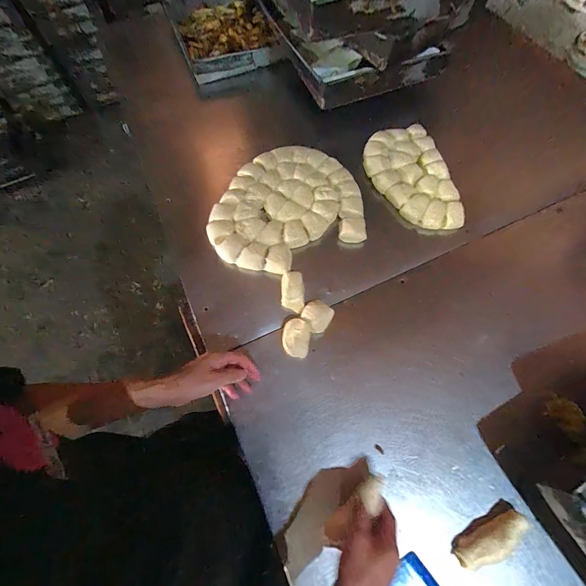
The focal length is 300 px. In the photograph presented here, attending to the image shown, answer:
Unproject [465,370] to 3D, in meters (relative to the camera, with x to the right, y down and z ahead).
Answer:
(0.298, 0.135, 0.516)

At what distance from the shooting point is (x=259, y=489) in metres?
0.46

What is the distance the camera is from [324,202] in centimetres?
63.3

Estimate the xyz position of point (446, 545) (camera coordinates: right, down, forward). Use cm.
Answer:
(22.0, 36.3, 42.9)

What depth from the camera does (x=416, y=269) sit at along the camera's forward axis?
593 mm

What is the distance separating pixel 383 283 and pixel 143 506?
0.58m

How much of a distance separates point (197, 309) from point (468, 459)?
1.826 ft

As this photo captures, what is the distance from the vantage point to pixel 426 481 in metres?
0.46

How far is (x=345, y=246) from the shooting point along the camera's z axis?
0.63 m

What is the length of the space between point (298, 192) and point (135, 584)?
724 mm

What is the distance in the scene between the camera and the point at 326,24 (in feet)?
1.94

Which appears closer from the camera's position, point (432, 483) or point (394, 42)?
point (432, 483)

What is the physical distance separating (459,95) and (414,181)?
368mm

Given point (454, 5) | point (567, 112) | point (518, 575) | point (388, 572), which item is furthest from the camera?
point (567, 112)

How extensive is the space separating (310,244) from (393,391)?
1.066 ft

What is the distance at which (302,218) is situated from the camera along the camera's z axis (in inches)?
24.51

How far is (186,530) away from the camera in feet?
1.62

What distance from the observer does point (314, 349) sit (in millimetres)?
535

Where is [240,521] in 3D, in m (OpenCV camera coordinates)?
(-0.090, 0.387, 0.506)

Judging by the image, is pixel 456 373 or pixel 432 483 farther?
pixel 456 373

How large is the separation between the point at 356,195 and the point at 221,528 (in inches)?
26.25

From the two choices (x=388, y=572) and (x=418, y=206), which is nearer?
(x=388, y=572)

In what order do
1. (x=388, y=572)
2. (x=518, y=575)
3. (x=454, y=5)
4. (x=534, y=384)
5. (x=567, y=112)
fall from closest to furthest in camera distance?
(x=388, y=572)
(x=518, y=575)
(x=534, y=384)
(x=454, y=5)
(x=567, y=112)
